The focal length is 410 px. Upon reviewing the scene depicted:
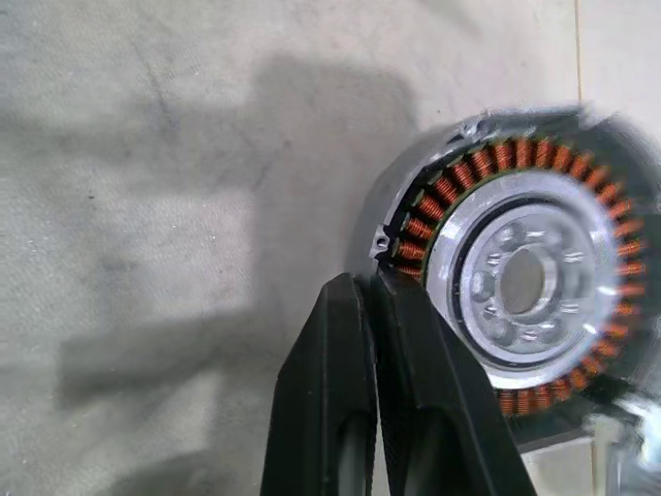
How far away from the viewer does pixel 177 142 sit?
10.0 cm

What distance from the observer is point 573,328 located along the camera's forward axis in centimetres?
11.7

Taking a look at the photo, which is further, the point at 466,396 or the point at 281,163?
the point at 281,163

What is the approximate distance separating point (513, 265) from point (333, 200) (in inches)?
2.10

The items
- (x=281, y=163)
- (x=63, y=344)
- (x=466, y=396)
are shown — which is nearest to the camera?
(x=466, y=396)

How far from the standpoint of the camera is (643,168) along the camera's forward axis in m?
0.115

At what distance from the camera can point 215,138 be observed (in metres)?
0.104

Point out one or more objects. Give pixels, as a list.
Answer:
- motor housing [516, 284]

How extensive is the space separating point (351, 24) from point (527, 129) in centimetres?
6.1

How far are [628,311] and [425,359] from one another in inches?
3.57

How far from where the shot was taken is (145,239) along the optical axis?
95 millimetres

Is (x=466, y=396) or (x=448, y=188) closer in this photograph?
(x=466, y=396)

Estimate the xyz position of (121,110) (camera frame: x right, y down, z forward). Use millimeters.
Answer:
(-47, -32, 94)

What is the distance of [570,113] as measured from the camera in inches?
4.20

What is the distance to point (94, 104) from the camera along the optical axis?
92 mm

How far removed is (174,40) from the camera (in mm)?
100

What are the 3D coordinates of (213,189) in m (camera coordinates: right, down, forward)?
(-0.028, -0.015, 0.103)

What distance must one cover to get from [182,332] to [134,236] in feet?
0.083
